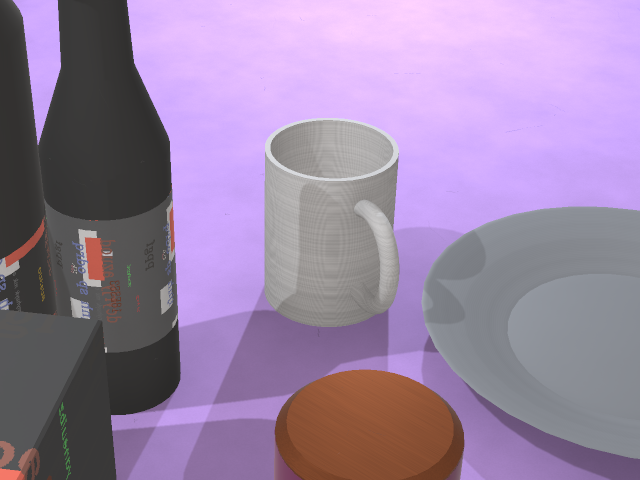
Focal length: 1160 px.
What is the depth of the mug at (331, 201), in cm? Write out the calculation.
Actual size ≈ 11.8 cm
Edge pixels: (331, 118), (331, 326)
Size in pixels = 326 − 118 = 208 px
Distance = focal length × actual size / size in pixels = 1160 × 11.8 / 208 = 65.8 cm
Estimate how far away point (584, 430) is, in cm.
55.9
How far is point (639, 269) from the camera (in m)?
0.696
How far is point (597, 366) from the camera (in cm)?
62.0
